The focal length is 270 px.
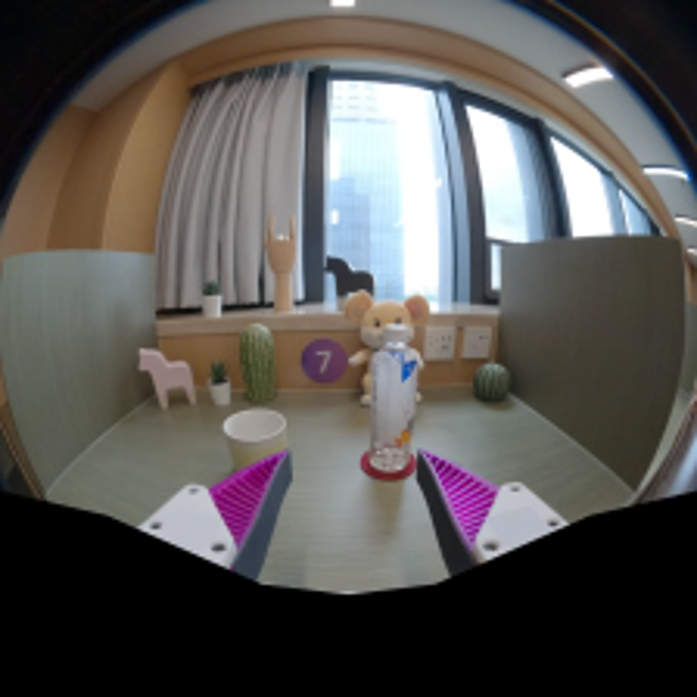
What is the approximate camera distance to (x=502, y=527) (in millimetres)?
65

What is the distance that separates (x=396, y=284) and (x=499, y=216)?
734 millimetres

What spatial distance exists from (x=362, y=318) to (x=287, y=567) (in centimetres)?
50.9

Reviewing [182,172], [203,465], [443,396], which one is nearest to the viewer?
[203,465]

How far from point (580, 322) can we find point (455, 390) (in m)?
0.388

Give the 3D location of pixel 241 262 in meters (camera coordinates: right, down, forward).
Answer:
(-0.388, -0.304, 0.892)

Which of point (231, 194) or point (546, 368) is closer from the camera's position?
point (546, 368)

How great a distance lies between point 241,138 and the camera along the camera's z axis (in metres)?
0.784

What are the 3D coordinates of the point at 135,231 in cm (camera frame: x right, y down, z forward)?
(-82.1, -44.4, 71.5)

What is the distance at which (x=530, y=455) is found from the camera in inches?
14.52

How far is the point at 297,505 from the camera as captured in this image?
1.013 ft

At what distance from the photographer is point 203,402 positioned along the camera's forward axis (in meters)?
0.610

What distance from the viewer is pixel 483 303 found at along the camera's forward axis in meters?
1.210

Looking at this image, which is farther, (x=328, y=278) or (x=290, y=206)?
(x=328, y=278)

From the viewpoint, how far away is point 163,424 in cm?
47.6

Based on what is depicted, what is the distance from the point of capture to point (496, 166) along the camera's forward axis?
1140mm

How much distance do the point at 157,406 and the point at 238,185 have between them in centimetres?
81.7

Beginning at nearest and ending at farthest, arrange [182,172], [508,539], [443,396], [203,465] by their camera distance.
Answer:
[508,539] < [203,465] < [443,396] < [182,172]

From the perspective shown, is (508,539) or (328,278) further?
(328,278)

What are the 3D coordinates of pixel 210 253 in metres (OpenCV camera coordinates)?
(-0.505, -0.341, 0.854)

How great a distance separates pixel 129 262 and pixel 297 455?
24.00 inches

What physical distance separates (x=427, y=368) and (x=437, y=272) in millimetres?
792

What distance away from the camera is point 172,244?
80.5 cm
